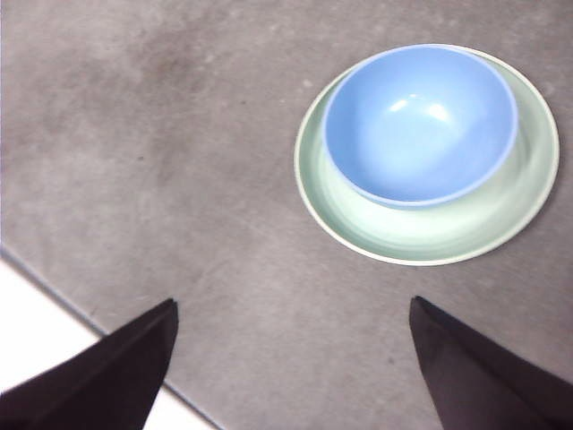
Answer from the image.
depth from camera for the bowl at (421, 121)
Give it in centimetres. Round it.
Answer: about 36 centimeters
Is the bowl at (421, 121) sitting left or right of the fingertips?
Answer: right
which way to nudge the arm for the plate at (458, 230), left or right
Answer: right
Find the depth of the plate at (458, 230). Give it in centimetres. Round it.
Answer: about 31 centimeters
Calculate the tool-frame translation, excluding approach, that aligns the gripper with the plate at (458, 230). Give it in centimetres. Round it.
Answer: right 13 centimeters; down 5 centimeters
